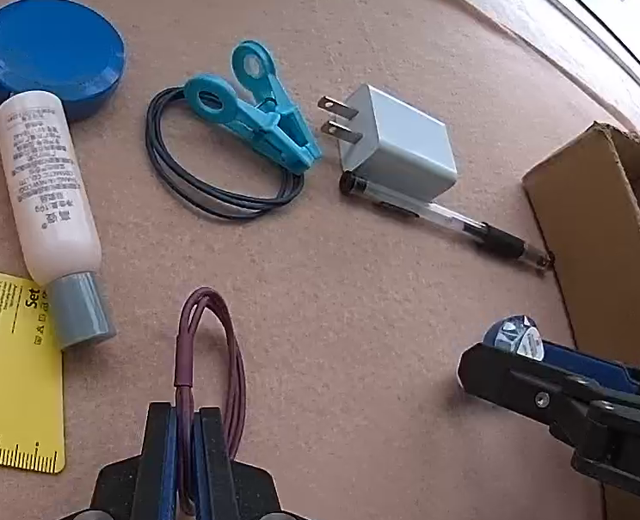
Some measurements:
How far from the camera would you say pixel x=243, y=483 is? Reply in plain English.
Its depth is about 89 mm.
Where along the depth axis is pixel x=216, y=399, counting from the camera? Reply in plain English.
148 mm, roughly.
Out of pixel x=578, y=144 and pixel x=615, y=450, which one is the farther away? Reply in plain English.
Pixel x=578, y=144, by depth.
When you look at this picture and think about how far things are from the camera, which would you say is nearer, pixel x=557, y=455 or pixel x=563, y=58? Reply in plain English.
Pixel x=557, y=455.
